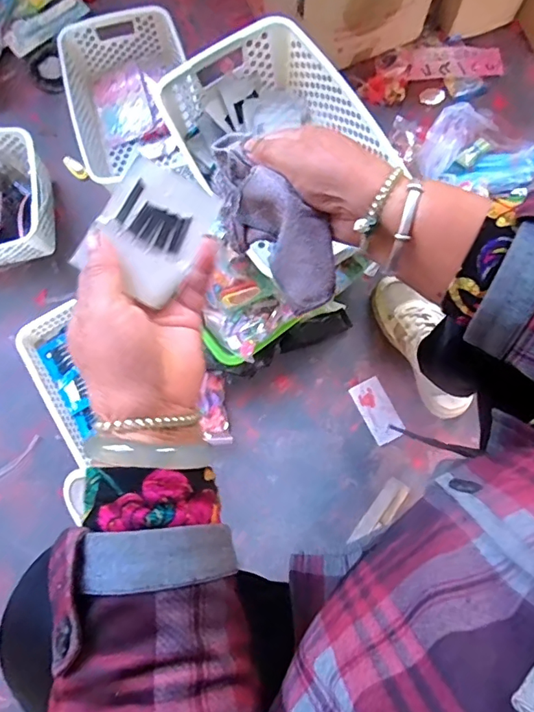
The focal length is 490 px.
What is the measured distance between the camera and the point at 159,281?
0.313 metres

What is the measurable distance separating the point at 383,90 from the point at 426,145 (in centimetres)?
15.0

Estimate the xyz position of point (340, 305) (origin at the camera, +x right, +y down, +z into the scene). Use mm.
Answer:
(122, -83, 815)

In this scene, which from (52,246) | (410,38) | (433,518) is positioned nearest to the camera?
(433,518)

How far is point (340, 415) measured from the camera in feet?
2.646

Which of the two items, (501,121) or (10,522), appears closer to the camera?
(10,522)

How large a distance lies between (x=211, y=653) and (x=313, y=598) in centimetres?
19.1

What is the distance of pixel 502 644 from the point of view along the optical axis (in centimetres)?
19.4

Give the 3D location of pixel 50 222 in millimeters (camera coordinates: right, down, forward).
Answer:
(-359, -220, 812)

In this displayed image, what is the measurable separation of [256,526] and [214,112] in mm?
574

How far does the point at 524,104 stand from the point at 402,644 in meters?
1.006

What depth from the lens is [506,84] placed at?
915mm

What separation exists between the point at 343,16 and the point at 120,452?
0.805 meters

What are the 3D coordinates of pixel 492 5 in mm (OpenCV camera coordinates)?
(405, -630, 882)

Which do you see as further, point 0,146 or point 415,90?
point 415,90

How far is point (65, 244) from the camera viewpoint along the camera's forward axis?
86.5cm

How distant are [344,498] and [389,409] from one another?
0.521 feet

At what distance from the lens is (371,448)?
2.606 feet

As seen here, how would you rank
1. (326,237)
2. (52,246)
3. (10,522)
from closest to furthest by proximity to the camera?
(326,237) < (10,522) < (52,246)

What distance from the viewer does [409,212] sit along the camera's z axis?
30.2cm

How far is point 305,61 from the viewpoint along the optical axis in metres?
0.598

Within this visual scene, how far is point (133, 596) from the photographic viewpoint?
246 millimetres

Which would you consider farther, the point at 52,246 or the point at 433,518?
the point at 52,246
